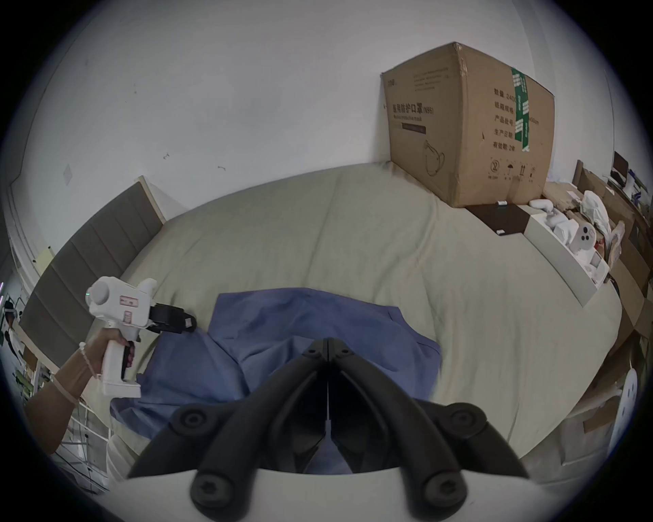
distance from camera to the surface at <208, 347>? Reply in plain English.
The z-distance from the camera to the surface at <208, 347> is 28.0 cm.
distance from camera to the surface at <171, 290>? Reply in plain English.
The z-distance from the camera to the surface at <171, 290> is 43.0 cm.
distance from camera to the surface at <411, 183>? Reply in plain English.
The z-distance from the camera to the surface at <411, 183> is 65.1 cm.
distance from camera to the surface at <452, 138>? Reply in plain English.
The z-distance from the camera to the surface at <452, 138> is 39.9 cm.
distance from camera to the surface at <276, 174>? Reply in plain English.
The z-distance from the camera to the surface at <276, 174> is 97.3 cm.
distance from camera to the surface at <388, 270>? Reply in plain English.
The z-distance from the camera to the surface at <388, 270> is 35.4 cm.
